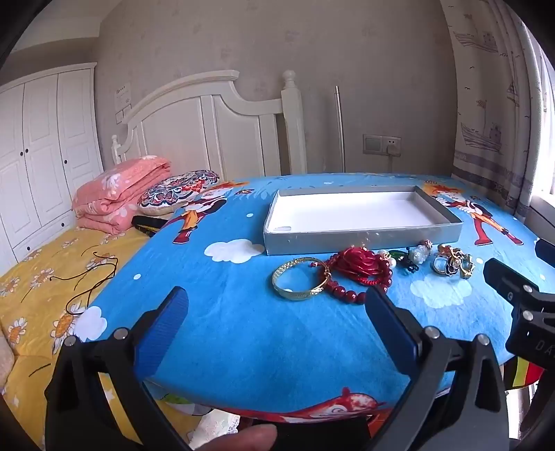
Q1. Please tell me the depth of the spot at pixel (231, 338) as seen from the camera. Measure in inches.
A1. 6.6 in

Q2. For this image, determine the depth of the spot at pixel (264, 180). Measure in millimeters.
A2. 570 mm

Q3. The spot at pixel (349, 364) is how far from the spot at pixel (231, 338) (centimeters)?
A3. 10.1 cm

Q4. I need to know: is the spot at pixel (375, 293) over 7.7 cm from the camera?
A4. yes

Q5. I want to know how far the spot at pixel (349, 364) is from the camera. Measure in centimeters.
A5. 13.2 cm

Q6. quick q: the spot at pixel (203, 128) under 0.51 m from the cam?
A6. no

